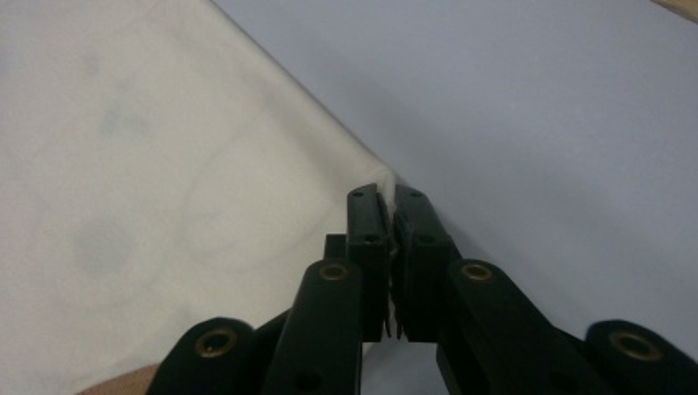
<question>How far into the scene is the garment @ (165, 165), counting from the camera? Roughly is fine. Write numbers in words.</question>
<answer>fourteen centimetres</answer>
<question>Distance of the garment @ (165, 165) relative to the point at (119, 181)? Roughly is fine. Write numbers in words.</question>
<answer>two centimetres</answer>
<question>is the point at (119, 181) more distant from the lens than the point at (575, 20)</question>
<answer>no</answer>
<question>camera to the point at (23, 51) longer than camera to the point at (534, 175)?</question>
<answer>yes</answer>
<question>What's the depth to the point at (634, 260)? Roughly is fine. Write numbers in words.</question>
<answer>thirteen centimetres</answer>
